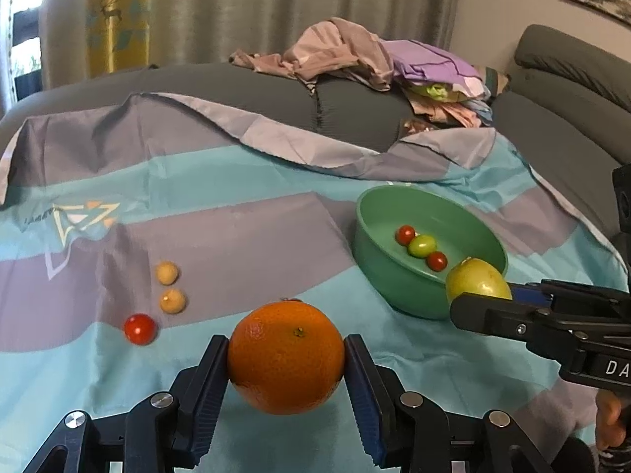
**In a mirrored copy of this image, which would be further left, the yellow-green oval fruit at [474, 275] or the small orange fruit at [284, 349]?**
the yellow-green oval fruit

**If the brighter red tomato at [138, 329] is dragged toward the yellow-green oval fruit at [474, 275], which side of the brighter red tomato at [138, 329] leads, left or right?**
right

**Suppose the image is cut in two down the middle and only the left piece is saved. Is the brighter red tomato at [138, 329] in the saved piece?**
yes

**Moving straight at a fixed speed, which of the brighter red tomato at [138, 329] or the yellow-green oval fruit at [474, 275] would take the camera fewer seconds to touch?**
the yellow-green oval fruit

**With scissors working up from the picture's bottom, which of the yellow-green oval fruit at [474, 275] or the small orange fruit at [284, 349] do they reach first?**
the small orange fruit

